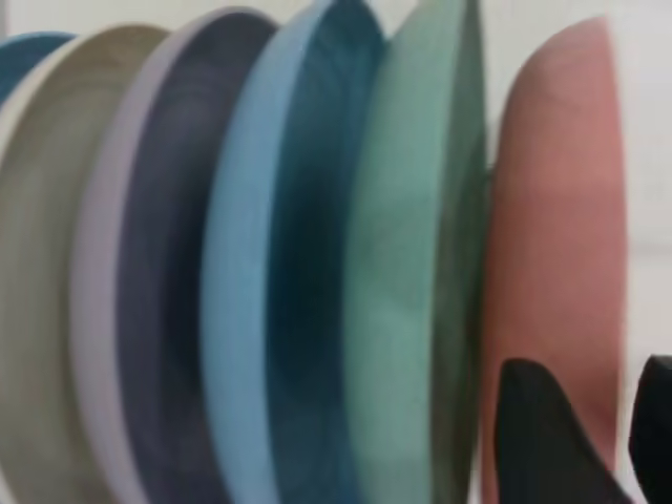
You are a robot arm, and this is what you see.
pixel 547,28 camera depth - 241 mm
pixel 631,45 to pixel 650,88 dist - 17 mm
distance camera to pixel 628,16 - 230 mm
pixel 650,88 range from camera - 229 mm
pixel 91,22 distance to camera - 320 mm
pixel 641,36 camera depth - 229 mm
